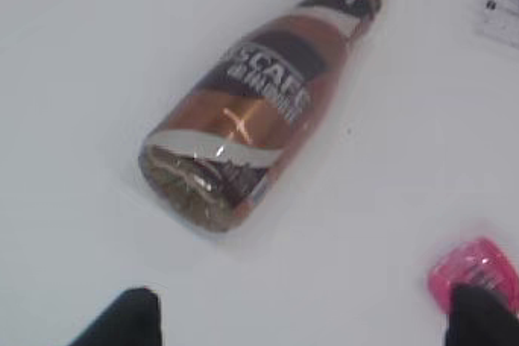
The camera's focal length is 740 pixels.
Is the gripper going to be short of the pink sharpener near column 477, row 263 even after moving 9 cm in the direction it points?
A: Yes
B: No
A
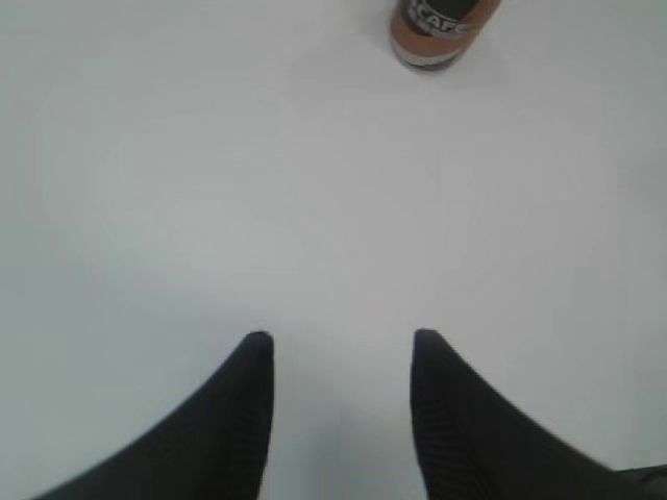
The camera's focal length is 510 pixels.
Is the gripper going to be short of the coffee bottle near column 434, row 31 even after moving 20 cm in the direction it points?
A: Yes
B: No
A
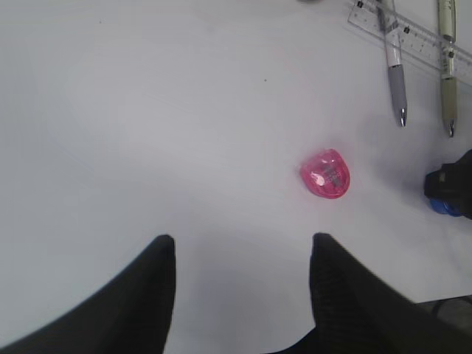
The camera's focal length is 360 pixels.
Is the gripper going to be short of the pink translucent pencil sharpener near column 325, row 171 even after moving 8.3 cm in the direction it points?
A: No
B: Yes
B
